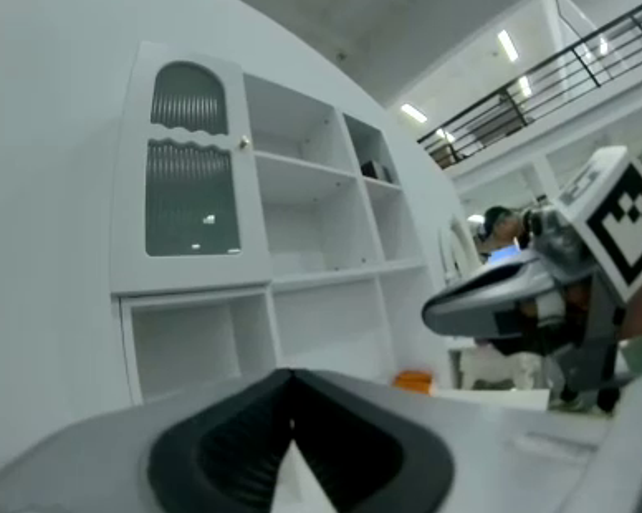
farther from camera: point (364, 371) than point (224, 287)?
Yes.
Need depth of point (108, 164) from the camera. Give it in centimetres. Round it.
58
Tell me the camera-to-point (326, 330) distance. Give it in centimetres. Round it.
96
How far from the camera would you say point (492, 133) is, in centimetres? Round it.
410
